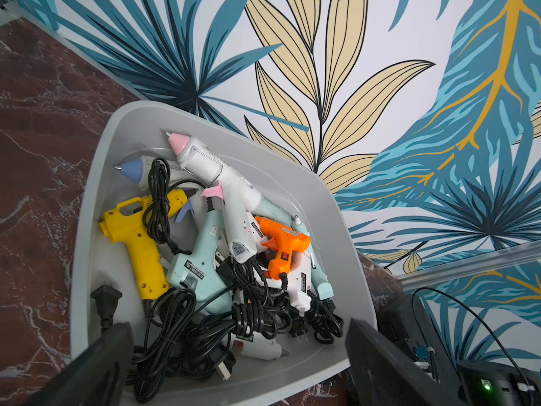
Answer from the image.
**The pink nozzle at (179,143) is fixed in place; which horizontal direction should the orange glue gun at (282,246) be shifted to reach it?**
left

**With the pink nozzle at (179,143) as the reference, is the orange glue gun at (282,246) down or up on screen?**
down

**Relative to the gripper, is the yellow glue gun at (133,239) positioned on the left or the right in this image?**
left

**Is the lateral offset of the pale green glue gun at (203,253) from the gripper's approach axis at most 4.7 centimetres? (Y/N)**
N

